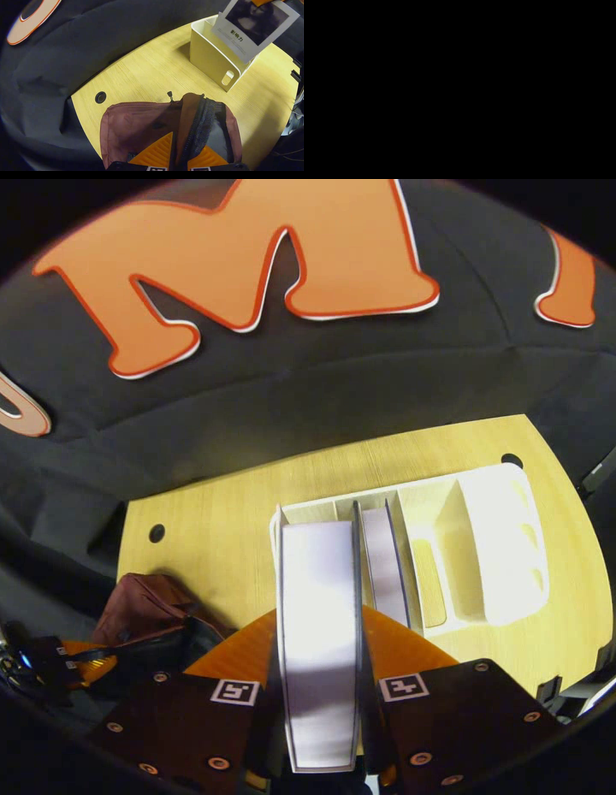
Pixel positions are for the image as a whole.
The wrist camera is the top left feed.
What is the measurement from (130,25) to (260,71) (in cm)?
63.3

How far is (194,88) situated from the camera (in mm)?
418

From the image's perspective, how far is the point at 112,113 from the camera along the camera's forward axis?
0.308 metres

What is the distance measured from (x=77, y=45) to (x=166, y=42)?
0.413 m

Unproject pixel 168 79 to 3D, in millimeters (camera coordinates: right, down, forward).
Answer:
(64, -28, 455)

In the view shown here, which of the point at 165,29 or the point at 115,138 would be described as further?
the point at 165,29

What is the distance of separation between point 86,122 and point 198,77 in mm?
486

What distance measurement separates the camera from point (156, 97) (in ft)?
1.389

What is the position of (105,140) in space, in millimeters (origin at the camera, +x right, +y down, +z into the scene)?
(-133, 166, 280)

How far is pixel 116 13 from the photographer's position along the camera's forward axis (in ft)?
1.027

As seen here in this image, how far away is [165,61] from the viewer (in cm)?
49.9

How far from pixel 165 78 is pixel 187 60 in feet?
0.446

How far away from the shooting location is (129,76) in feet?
1.603

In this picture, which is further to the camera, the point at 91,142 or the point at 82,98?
the point at 82,98

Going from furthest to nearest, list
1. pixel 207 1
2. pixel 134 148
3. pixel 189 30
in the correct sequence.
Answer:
1. pixel 189 30
2. pixel 207 1
3. pixel 134 148

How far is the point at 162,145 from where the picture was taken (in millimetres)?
107

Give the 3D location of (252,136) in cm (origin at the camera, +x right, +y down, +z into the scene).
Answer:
(35.0, 21.3, 28.2)

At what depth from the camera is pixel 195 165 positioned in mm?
72

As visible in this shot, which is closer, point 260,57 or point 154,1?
point 154,1

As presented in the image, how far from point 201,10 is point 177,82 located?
0.488m

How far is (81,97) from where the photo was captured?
0.472m

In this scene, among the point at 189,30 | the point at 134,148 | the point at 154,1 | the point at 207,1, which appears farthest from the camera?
the point at 189,30

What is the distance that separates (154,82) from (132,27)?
25.8 cm
